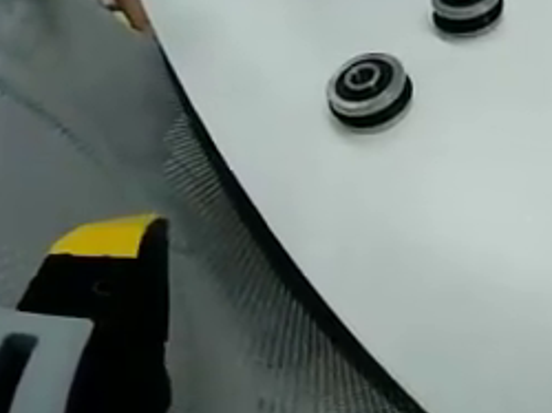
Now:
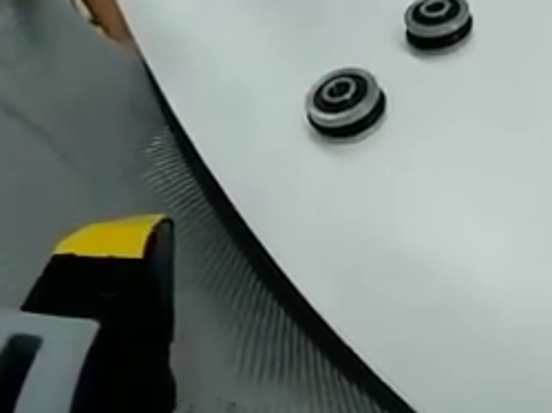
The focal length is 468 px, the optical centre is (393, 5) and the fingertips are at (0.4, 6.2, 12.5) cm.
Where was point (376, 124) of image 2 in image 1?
[401, 112]
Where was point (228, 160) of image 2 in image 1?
[245, 150]
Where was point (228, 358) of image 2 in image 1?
[243, 353]
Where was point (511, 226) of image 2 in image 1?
[541, 222]
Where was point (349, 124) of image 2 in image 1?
[373, 114]
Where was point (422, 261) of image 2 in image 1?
[448, 259]
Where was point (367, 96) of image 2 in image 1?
[392, 83]
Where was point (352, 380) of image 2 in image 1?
[364, 377]
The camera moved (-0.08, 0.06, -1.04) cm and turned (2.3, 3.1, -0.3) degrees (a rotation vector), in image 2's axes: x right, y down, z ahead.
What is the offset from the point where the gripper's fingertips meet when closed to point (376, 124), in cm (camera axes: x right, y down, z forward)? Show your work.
In image 1: (401, 112)
Lens distortion: small
Corrected for the turn = (401, 112) rotated by (-2.3, -3.1, 0.3) degrees = (375, 132)
Disparity in y = 132 - 124 = 8 px, too small to triangulate
Depth ≈ 24.9 cm
Right of the camera ≈ -0.9 cm
Down from the camera ≈ 6.5 cm
From the fingertips = (right, down, depth) - fingertips = (-0.9, 6.5, 24.9) - (0.4, 6.2, 12.5) = (-1.3, 0.3, 12.4) cm
Would the fingertips close on that exact spot? no
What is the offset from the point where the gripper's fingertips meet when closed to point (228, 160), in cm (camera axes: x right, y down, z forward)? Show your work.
In image 1: (245, 150)
Lens distortion: too large to triangulate
Depth ≈ 25.0 cm
Right of the camera ≈ -9.6 cm
Down from the camera ≈ 9.0 cm
From the fingertips = (right, down, depth) - fingertips = (-9.6, 9.0, 25.0) - (0.4, 6.2, 12.5) = (-10.0, 2.8, 12.5) cm
Would the fingertips close on that exact spot? no
